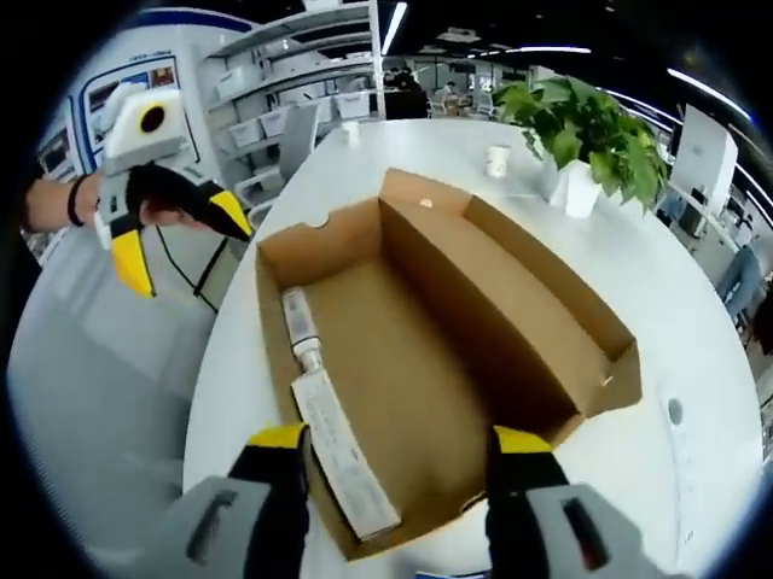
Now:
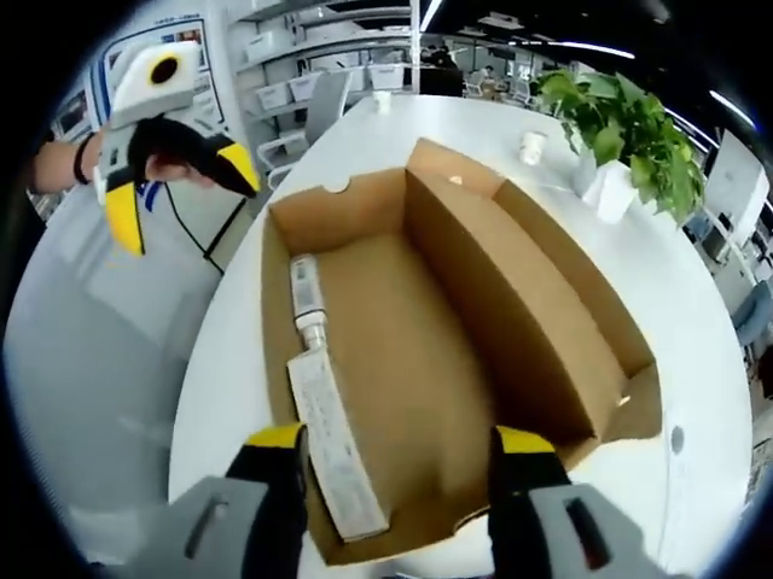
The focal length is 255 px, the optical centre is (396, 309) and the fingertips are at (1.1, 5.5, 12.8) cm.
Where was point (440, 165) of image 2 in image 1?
[410, 192]
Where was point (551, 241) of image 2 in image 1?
[522, 249]
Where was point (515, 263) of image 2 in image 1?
[489, 275]
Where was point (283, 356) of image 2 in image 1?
[286, 378]
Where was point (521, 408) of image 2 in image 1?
[510, 402]
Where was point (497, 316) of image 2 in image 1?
[476, 323]
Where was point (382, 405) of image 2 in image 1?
[381, 415]
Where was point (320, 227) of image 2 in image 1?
[305, 260]
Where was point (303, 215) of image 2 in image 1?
[289, 251]
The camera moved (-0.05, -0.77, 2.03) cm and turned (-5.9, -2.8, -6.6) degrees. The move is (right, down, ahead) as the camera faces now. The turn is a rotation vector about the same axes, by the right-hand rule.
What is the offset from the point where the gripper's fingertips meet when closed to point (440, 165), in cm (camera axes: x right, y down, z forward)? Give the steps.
Match in image 1: (410, 192)
Lens distortion: too large to triangulate
Depth ~ 25.6 cm
Right of the camera ~ 5.0 cm
Down from the camera ~ -16.6 cm
Offset = (right, down, depth) - fingertips = (5.0, -16.6, 25.6) - (1.1, 5.5, 12.8) = (3.9, -22.1, 12.8) cm
Is that point where the fingertips would close? no
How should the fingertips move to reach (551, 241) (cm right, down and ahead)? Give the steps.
Match in image 1: (522, 249)
Lens distortion: too large to triangulate
Depth ~ 25.5 cm
Right of the camera ~ 18.4 cm
Down from the camera ~ -8.1 cm
Offset = (right, down, depth) - fingertips = (18.4, -8.1, 25.5) - (1.1, 5.5, 12.8) = (17.3, -13.6, 12.7) cm
Is that point where the fingertips would close? no
